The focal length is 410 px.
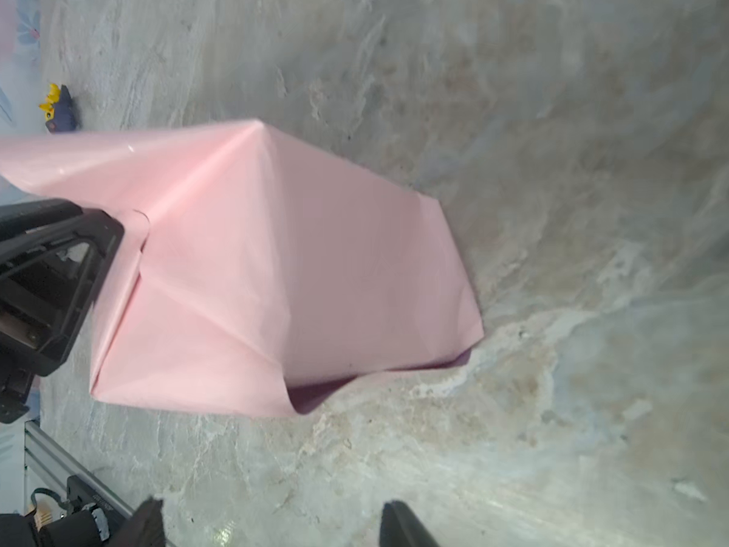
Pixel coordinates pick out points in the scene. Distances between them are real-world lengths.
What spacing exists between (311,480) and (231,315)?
0.19m

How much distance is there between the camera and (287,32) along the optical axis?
0.30 m

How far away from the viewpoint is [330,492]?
27.0 centimetres

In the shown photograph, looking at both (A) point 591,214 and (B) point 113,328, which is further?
(A) point 591,214

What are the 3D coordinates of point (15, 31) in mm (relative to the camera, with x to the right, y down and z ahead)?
(-574, -378, 585)

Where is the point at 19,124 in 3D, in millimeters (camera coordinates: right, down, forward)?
(-572, -234, 586)

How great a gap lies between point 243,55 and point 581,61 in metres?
0.23

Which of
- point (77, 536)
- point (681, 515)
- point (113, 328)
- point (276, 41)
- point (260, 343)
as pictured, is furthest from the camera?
point (77, 536)

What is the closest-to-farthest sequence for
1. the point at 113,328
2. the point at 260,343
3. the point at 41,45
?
the point at 260,343
the point at 113,328
the point at 41,45

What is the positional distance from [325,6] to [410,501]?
0.30 meters

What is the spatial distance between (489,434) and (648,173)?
5.03 inches

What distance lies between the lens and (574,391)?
20.6cm

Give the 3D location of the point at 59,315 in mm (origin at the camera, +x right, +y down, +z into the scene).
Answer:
(-152, 19, 177)

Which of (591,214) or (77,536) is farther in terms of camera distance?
(77,536)

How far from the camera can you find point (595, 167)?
20.6 centimetres

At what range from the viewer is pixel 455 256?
0.23 metres

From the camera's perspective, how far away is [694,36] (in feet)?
0.63

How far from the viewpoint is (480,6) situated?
9.17 inches

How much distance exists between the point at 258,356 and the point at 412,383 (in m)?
0.14

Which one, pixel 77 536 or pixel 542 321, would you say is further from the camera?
pixel 77 536

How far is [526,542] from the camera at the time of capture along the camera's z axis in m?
0.21

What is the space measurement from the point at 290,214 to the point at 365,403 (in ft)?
0.52

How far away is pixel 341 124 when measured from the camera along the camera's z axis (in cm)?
27.4
